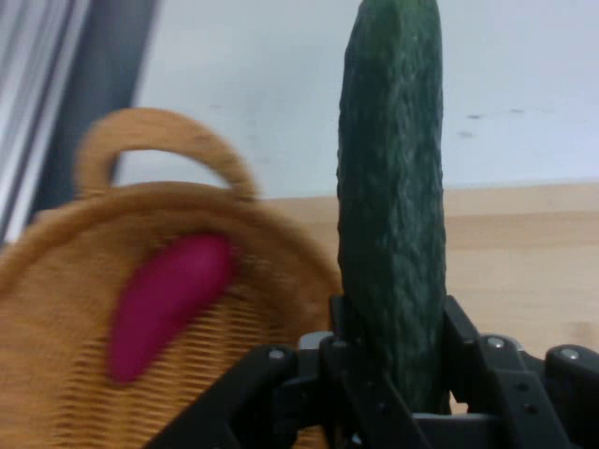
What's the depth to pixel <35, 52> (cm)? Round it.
59 centimeters from the camera.
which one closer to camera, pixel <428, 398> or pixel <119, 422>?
Pixel <428, 398> is closer to the camera.
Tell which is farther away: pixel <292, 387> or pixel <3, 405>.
Pixel <3, 405> is the more distant one.
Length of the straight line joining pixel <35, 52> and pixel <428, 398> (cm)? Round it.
The distance is about 58 centimeters.
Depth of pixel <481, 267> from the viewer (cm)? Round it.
Estimated at 36 centimeters.
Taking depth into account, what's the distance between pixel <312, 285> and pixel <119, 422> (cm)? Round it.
About 15 centimeters apart.
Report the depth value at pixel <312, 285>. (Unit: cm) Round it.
Its depth is about 34 centimeters.
